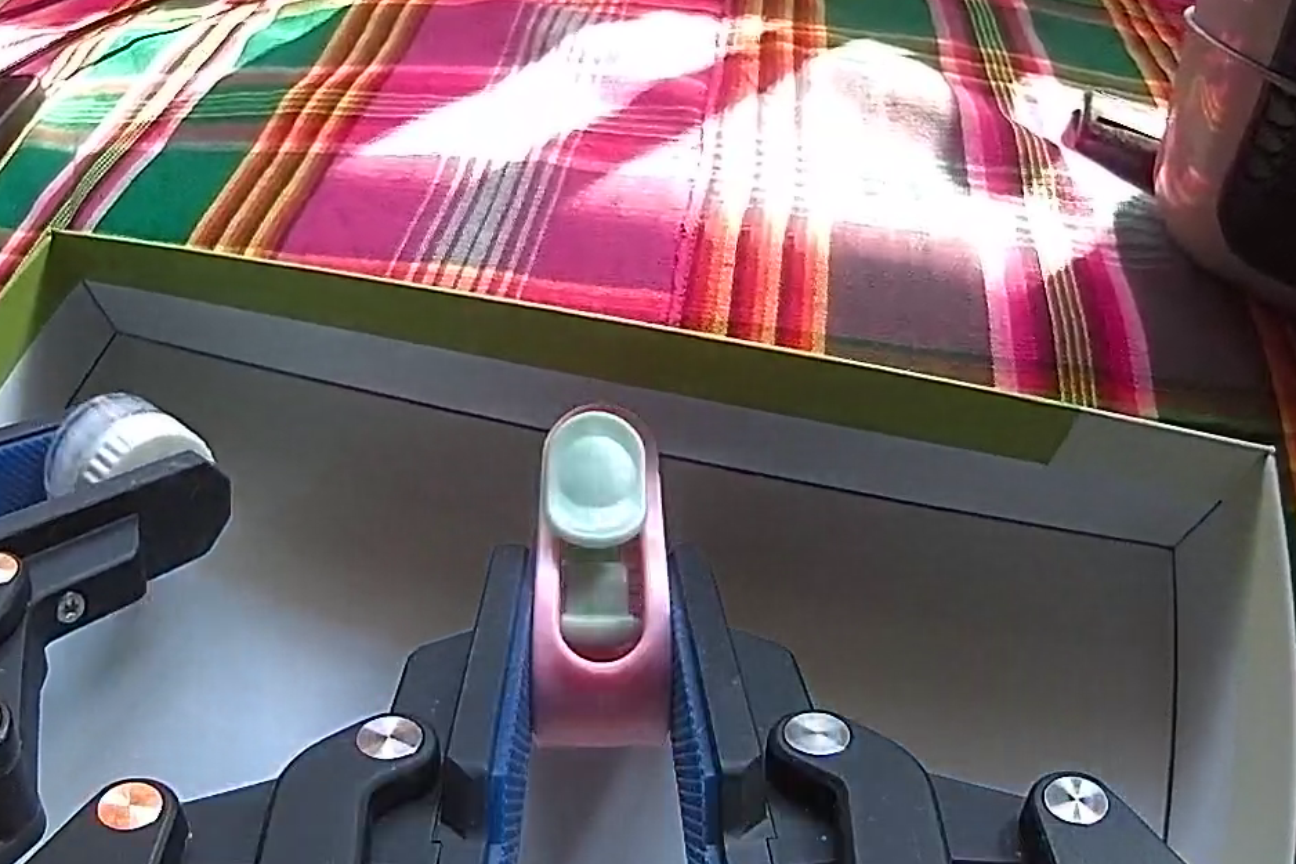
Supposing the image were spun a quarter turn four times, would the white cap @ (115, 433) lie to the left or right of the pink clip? left
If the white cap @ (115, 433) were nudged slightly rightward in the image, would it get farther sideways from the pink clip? no
